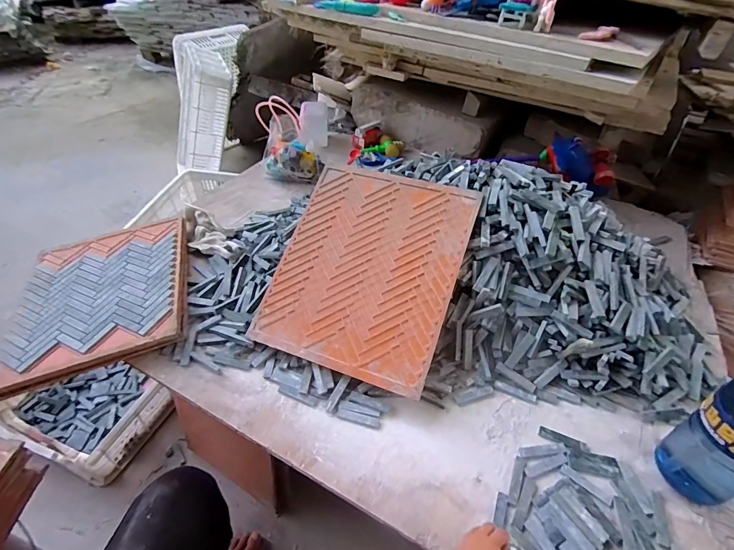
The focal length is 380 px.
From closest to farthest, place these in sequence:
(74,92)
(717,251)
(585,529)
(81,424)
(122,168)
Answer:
(585,529), (717,251), (81,424), (122,168), (74,92)

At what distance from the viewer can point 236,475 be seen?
3.094ft

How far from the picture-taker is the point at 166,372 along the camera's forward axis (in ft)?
2.066

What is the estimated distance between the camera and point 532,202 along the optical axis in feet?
2.145

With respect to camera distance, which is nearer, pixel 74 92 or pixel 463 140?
pixel 463 140

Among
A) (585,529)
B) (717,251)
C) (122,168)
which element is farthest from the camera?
(122,168)

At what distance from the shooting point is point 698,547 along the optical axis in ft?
1.502

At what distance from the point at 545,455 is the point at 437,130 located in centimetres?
96.9

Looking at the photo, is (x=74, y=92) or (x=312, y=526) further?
(x=74, y=92)

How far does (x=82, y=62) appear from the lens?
217.3 cm

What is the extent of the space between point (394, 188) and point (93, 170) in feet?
5.090

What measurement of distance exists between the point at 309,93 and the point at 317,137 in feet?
1.658

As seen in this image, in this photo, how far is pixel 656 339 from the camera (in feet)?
1.996

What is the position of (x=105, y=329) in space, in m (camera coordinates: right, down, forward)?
(-0.440, 0.092, 0.642)

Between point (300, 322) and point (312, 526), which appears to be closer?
point (300, 322)

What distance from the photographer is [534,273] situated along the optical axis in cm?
63.1

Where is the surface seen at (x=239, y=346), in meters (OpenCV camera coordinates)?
(-0.221, 0.124, 0.662)

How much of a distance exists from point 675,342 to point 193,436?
103.2 centimetres

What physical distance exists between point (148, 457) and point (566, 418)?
1011mm

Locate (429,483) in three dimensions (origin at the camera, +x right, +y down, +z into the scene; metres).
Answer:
(0.085, 0.282, 0.517)

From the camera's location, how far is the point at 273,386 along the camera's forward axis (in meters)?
0.625

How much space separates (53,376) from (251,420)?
0.332 m

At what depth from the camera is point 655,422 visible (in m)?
0.570
